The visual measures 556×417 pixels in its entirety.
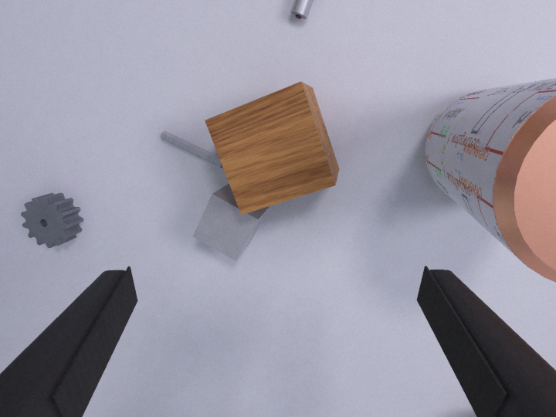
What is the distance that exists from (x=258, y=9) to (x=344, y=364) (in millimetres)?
250

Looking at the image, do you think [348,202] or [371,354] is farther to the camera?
[371,354]

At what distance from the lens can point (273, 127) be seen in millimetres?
184

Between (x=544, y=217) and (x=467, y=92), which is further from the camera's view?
(x=467, y=92)

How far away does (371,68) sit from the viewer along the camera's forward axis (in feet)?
0.71

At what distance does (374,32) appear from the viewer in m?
0.21

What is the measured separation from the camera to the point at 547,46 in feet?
0.65

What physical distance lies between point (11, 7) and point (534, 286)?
39.5 centimetres

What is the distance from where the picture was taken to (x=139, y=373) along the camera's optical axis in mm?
315

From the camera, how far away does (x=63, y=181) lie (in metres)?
0.28

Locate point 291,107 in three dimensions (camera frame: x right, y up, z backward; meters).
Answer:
(0.007, 0.050, -0.180)

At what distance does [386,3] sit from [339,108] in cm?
6.2

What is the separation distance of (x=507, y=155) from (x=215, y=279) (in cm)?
21.5

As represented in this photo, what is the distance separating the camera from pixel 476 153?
130mm

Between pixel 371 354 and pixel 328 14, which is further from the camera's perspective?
pixel 371 354

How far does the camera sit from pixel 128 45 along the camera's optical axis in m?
0.24

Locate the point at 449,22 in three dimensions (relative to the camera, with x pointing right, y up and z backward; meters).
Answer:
(0.095, 0.104, -0.203)
